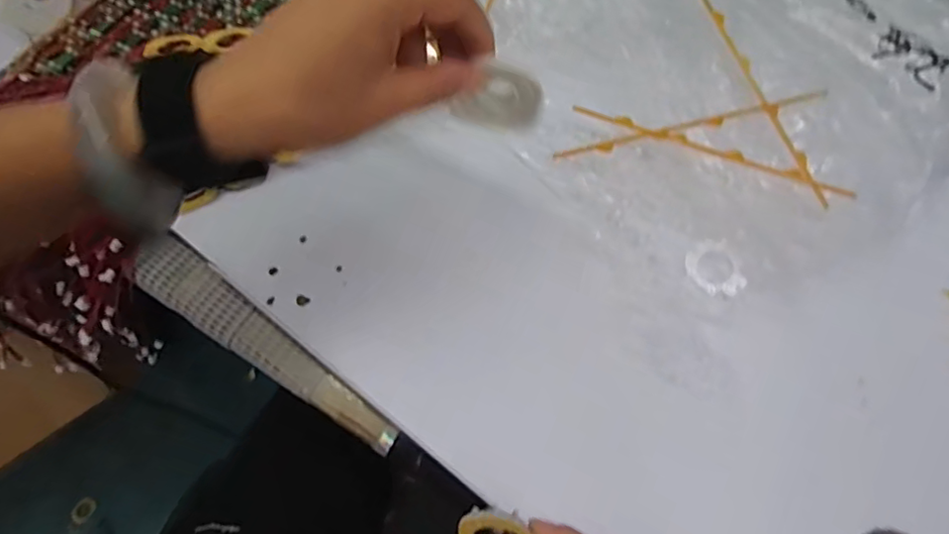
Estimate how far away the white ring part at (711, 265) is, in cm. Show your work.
Edge pixels: (694, 246), (737, 294)
Actual span ≈ 4.3 cm
Span in the image = √((737 - 694)² + (294 - 246)²) = 64 px
Focal length ≈ 570 px
Depth = focal length × actual span / span in the image = 570 × 4.3 / 64 = 38.3 cm
